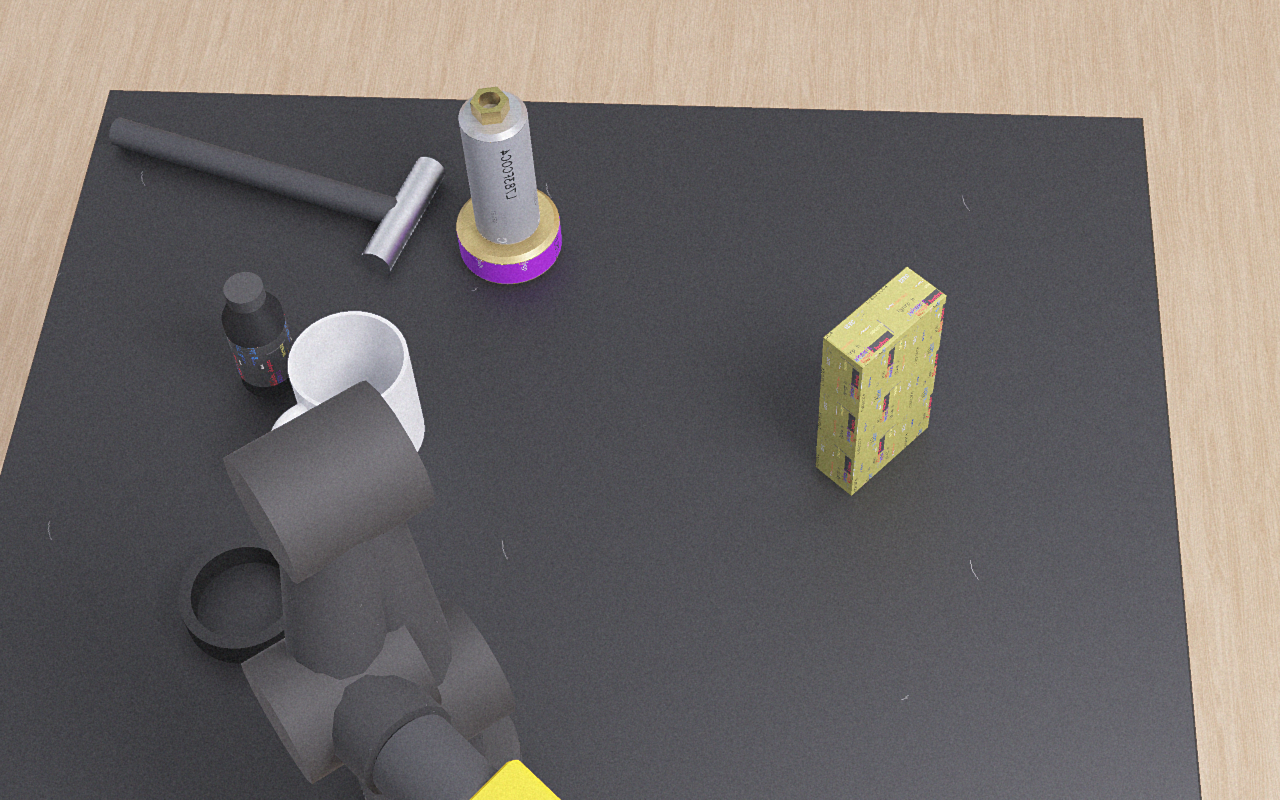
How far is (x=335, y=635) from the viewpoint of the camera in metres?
1.25

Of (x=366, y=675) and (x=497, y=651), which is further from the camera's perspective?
(x=497, y=651)

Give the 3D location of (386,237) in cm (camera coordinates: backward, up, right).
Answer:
(-170.7, 13.4, -20.9)

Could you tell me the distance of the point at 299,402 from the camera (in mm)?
1552

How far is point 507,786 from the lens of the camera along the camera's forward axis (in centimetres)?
120.0

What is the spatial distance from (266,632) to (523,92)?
5.182ft

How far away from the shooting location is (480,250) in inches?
66.33

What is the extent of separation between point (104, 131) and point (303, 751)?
2.522 feet

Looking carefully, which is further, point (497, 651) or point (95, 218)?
point (95, 218)

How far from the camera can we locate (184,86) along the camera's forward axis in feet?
9.82

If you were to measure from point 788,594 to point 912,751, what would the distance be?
15.2 cm

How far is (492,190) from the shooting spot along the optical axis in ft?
5.33

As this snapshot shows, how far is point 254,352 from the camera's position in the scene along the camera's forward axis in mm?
1602

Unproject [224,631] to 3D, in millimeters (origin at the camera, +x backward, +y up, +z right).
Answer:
(-1537, -172, -308)

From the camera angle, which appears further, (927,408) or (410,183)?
(410,183)

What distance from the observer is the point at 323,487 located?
1.19 m

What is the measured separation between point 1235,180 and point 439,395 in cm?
155.1
